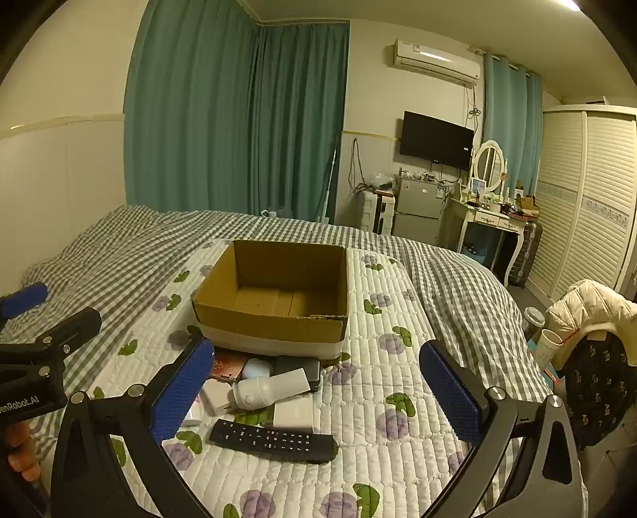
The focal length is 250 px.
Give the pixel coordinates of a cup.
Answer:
(547, 345)

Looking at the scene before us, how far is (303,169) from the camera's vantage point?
7.559ft

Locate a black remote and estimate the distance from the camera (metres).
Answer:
[275, 440], 0.232 metres

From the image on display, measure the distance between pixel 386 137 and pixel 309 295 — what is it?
211.6 centimetres

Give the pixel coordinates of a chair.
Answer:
(589,311)

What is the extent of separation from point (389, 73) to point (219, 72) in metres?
1.567

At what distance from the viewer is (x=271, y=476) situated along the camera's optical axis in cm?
19.9

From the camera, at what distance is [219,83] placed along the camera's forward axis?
1400 mm

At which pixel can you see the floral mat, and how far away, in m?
(378, 359), 0.360 m

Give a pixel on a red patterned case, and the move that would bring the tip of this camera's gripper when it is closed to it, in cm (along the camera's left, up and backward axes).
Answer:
(229, 367), offset (13.1, -11.0, -19.5)

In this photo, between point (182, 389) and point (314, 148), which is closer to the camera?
point (182, 389)

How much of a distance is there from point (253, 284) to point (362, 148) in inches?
81.43

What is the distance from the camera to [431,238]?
2021 millimetres

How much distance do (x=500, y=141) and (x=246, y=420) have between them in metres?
2.844

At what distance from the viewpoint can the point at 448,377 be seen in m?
0.077

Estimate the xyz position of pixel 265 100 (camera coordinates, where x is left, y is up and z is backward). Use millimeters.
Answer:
(535, 1703, -2039)

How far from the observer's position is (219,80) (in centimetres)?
138.7

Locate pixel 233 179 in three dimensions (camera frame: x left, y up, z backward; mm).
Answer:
(777, 814, -2078)

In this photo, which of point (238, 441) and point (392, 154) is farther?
point (392, 154)

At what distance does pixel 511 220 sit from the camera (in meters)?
1.705

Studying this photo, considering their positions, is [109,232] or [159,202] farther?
[159,202]

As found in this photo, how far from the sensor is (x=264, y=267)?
48.4 cm

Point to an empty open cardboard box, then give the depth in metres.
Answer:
(275, 319), 0.303 metres
